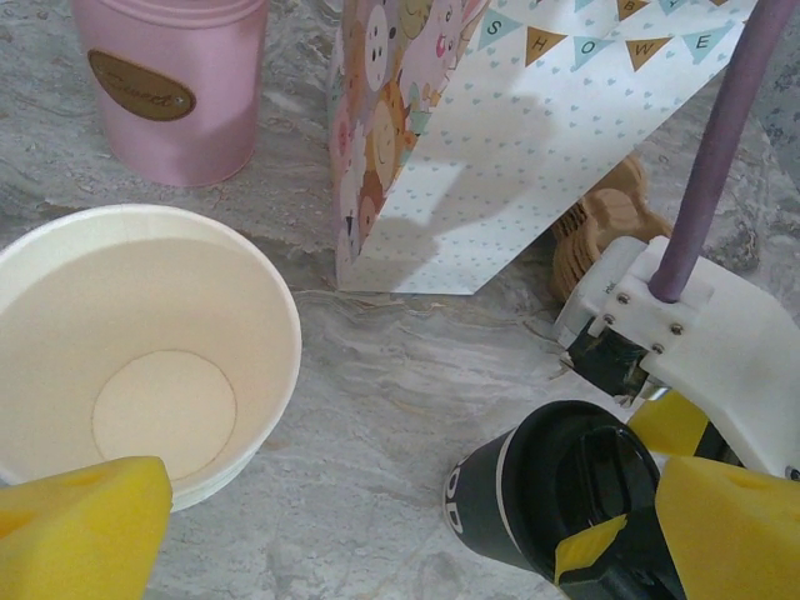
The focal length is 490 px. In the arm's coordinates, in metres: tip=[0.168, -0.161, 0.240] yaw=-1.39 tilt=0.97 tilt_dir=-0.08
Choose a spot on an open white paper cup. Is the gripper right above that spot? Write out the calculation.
Open white paper cup: at (136, 350)
Going straight down, the gripper lands at: (273, 528)
Error right in the image ≈ -0.079 m
Error up in the image ≈ 0.070 m
Image right, in the arm's axes = (cos(yaw), sin(yaw)) = (cos(-1.39), sin(-1.39)) = (0.180, -0.984)
Image up, in the arm's axes = (-sin(yaw), cos(yaw)) = (0.984, 0.180)
Move = error right × image right + error up × image up = -0.079 × (0.180, -0.984) + 0.070 × (0.984, 0.180) = (0.055, 0.090) m
Goal = tip + move = (0.168, -0.161) + (0.055, 0.090) = (0.223, -0.071) m
Distance to move = √(0.055² + 0.090²) = 0.105 m
Lined up (within 0.02 m)? 0.105 ≥ 0.02, so no
